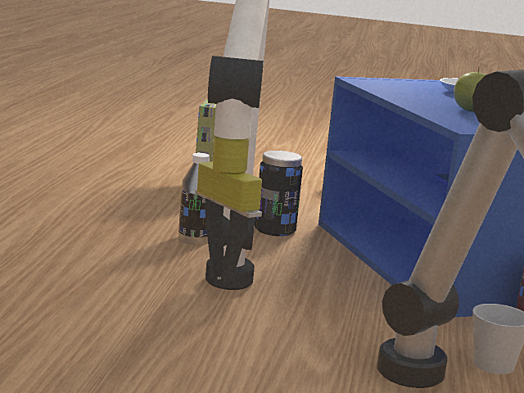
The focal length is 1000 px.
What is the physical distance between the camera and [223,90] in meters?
1.254

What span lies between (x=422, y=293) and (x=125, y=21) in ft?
12.564

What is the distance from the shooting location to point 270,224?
6.228ft

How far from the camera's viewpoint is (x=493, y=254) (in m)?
1.586

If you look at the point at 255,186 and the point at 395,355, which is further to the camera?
the point at 395,355

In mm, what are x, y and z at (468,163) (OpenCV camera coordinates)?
(256, -41, 1238)

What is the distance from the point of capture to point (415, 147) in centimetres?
201.3

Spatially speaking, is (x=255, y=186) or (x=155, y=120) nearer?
(x=255, y=186)

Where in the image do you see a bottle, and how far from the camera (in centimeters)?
(192, 206), 179.6 centimeters

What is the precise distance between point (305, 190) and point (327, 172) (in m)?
0.284

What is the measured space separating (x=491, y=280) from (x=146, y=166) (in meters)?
0.975

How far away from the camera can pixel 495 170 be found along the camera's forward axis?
1225 mm

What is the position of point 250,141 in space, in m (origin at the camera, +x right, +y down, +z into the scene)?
(-0.018, -0.087, 1.583)

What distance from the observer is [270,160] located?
73.75 inches

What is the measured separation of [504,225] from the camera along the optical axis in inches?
62.09

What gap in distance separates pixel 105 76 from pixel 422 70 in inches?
58.26

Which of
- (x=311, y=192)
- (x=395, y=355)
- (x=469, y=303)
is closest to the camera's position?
(x=395, y=355)

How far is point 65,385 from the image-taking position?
125.8cm
